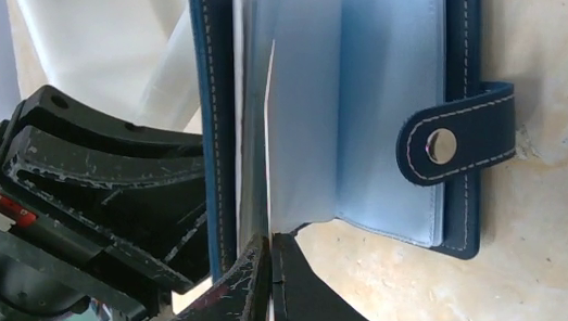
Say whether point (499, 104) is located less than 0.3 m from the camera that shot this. yep
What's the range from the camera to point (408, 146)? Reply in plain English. Point (408, 146) is at a depth of 0.117 m.
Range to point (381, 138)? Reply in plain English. The estimated depth of point (381, 138) from the camera is 0.160 m.
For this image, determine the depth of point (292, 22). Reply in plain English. The image puts point (292, 22) at a depth of 0.151 m.
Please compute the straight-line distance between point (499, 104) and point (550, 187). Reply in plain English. In the real scene, point (499, 104) and point (550, 187) are separated by 0.038 m, point to point.
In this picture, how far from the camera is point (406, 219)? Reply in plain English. From where the picture was taken, point (406, 219) is about 0.159 m away.
